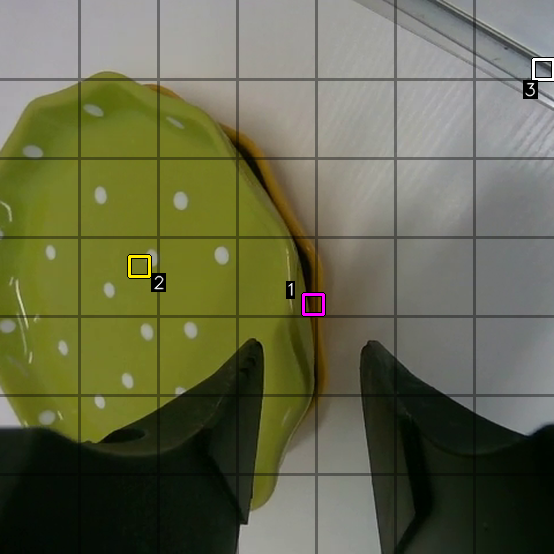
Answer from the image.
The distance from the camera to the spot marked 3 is 15.5 centimetres.
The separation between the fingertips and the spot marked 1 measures 3.3 centimetres.
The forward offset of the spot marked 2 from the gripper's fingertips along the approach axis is 5.1 centimetres.
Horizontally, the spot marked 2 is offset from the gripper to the left.
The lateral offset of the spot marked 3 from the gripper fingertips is 8.1 centimetres right.
